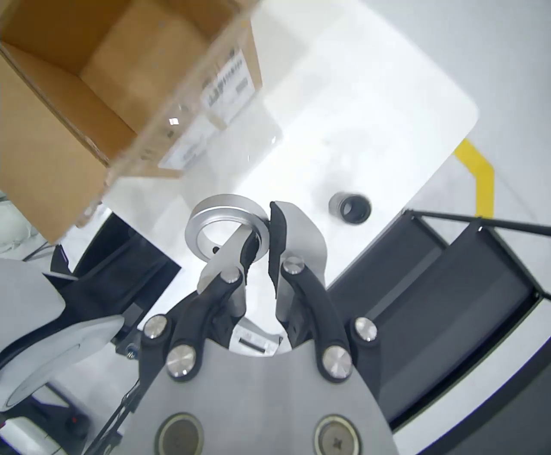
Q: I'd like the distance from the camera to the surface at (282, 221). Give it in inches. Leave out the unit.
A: 4.2
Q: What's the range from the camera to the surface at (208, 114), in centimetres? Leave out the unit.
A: 29.5
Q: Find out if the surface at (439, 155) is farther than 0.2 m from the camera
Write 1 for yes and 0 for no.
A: 1
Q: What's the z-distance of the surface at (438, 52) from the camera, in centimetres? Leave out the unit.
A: 84.4
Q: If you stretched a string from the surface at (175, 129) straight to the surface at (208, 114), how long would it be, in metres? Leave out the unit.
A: 0.060
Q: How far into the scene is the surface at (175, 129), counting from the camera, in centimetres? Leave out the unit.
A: 26.0
